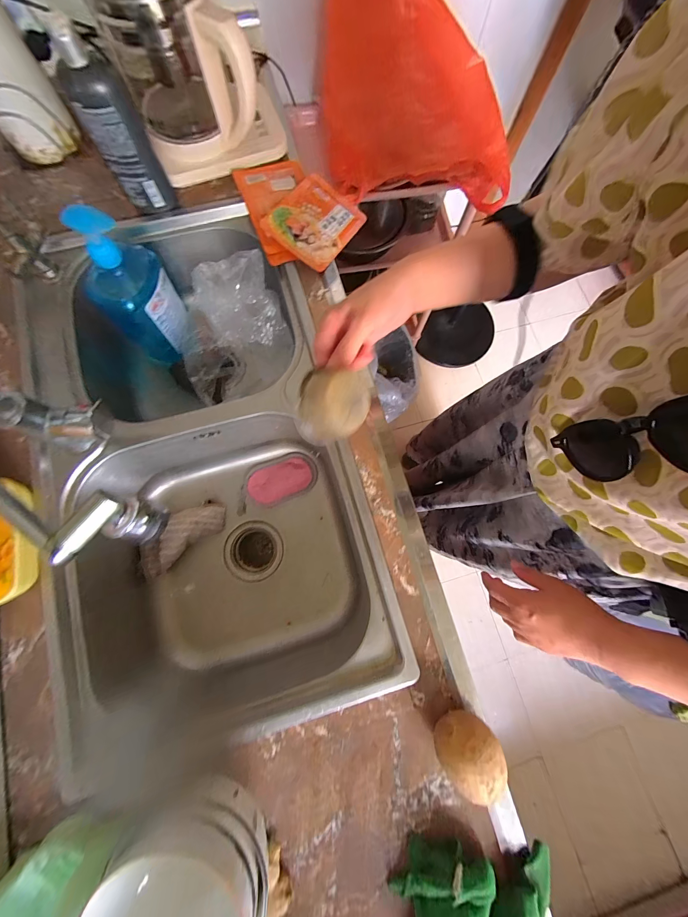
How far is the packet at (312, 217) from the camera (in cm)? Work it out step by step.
Endpoints: (290, 259), (349, 200)
Actual size: about 14.2 cm
Apparent size = sqrt((349 - 290)^2 + (259 - 200)^2) = 83 px
Focal length: about 320 px
Depth = focal length * actual size / apparent size = 320 * 14.2 / 83 = 54.7 cm
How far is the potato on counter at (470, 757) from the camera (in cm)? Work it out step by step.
Endpoints: (446, 713), (497, 802)
Actual size: about 11.5 cm
Apparent size = sqrt((497 - 446)^2 + (802 - 713)^2) = 103 px
Depth = focal length * actual size / apparent size = 320 * 11.5 / 103 = 35.7 cm
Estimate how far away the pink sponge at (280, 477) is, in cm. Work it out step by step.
Endpoints: (247, 494), (313, 468)
Actual size: about 13.8 cm
Apparent size = sqrt((313 - 247)^2 + (494 - 468)^2) = 71 px
Depth = focal length * actual size / apparent size = 320 * 13.8 / 71 = 62.2 cm
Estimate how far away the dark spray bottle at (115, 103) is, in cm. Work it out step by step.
Endpoints: (50, 16), (166, 213)
Actual size: about 32.0 cm
Apparent size = sqrt((166 - 50)^2 + (213 - 16)^2) = 229 px
Depth = focal length * actual size / apparent size = 320 * 32.0 / 229 = 44.7 cm
